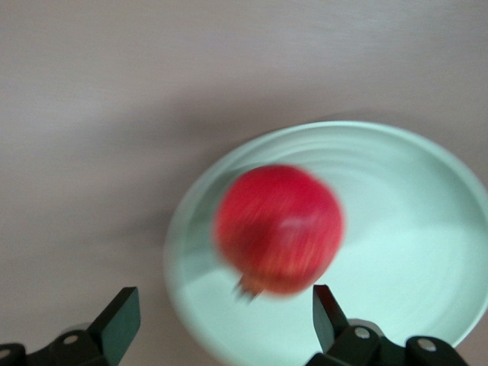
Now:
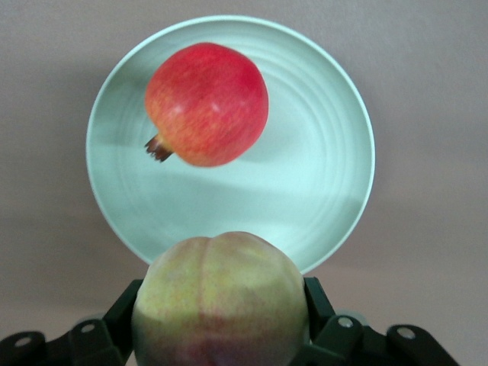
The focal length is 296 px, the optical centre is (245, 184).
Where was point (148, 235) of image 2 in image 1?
[260, 347]
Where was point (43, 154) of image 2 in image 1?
[141, 300]
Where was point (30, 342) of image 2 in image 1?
on the gripper
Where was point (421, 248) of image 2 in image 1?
out of view
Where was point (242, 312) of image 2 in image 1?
out of view
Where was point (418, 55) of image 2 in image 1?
out of view
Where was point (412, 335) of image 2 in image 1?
on the gripper
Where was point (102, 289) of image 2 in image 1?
out of view
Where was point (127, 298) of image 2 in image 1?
on the gripper
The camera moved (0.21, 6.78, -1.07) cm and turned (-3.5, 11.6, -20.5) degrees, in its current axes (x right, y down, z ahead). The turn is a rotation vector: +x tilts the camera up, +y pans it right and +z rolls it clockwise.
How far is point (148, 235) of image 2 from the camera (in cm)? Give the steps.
In image 1: (260, 347)
Lens distortion: small
With the camera's turn undone = (260, 347) rotated by (3.5, -11.6, 20.5) degrees = (146, 313)
Disparity in y = 313 − 235 = 78 px
Pixels from centre = 313 − 184 = 129 px
Depth = (focal length × move down − pixels from centre × move ahead) ÷ disparity = (296 × 6.78 − 129 × (-1.07)) ÷ 78 = (2006.88 − (-138.03)) ÷ 78 = 2144.91 ÷ 78 = 27.5 cm
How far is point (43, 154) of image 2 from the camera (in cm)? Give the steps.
In image 1: (141, 300)
Lens distortion: small
With the camera's turn undone = (141, 300) rotated by (3.5, -11.6, 20.5) degrees = (36, 233)
Disparity in y = 233 − 154 = 79 px
Pixels from centre = 233 − 184 = 49 px
Depth = (focal length × move down − pixels from centre × move ahead) ÷ disparity = (296 × 6.78 − 49 × (-1.07)) ÷ 79 = (2006.88 − (-52.43)) ÷ 79 = 2059.31 ÷ 79 = 26.1 cm
